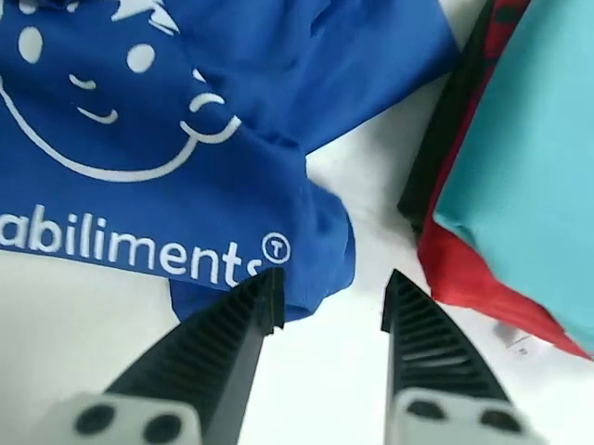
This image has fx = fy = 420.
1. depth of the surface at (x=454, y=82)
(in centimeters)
roughly 19 cm
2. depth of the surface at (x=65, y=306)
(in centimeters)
roughly 19 cm
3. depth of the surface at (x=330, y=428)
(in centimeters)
roughly 22 cm
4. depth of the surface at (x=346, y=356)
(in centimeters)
roughly 21 cm
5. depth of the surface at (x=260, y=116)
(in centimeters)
roughly 19 cm
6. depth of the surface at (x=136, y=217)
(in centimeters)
roughly 19 cm
